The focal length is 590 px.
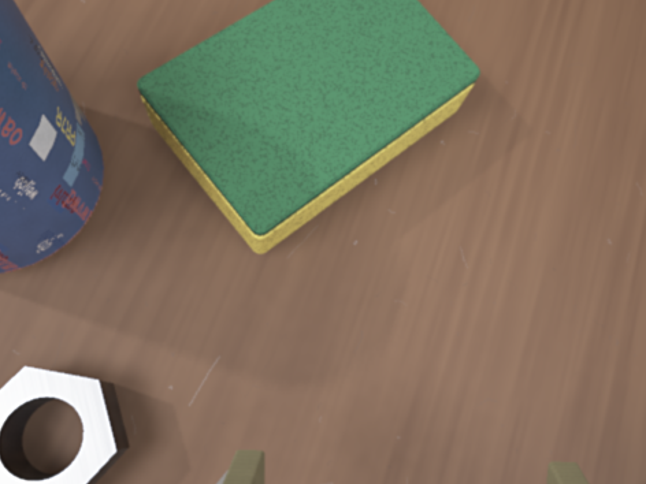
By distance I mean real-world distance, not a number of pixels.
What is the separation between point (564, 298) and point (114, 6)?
0.22 meters

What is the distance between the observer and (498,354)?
0.23 m

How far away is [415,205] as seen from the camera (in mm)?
240

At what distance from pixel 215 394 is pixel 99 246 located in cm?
6.9

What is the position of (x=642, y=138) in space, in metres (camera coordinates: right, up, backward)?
(0.145, 0.047, -0.259)

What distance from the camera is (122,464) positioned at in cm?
20.5

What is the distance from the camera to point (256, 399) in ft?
0.70

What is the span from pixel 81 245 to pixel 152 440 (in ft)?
0.24

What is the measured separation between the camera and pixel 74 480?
0.18 m

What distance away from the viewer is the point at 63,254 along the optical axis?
0.22m

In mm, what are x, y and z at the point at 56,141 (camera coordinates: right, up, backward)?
(-77, 29, -178)

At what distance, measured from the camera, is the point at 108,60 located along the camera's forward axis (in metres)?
0.24

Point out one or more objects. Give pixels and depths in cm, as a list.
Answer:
- sponge (307, 96): 21.4 cm
- nut (6, 438): 19.2 cm

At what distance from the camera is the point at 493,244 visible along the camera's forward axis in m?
0.24
